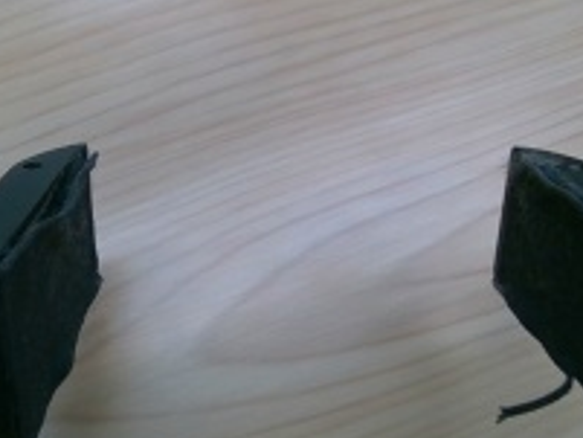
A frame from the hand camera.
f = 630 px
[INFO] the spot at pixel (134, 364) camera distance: 0.110 meters
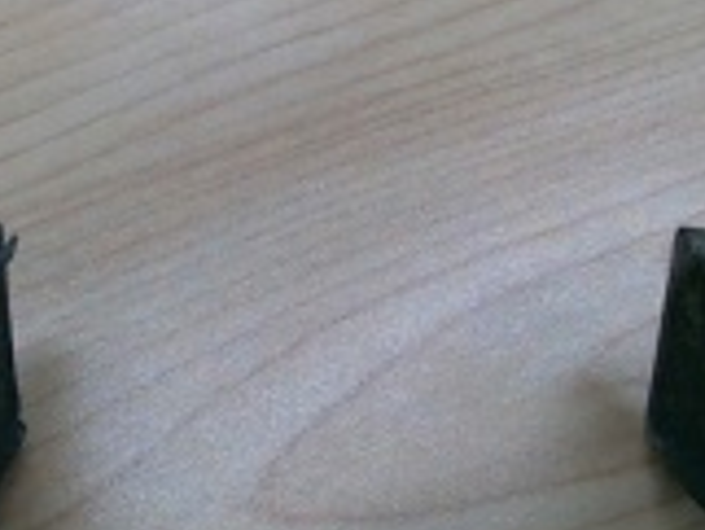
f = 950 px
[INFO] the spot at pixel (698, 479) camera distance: 0.098 meters
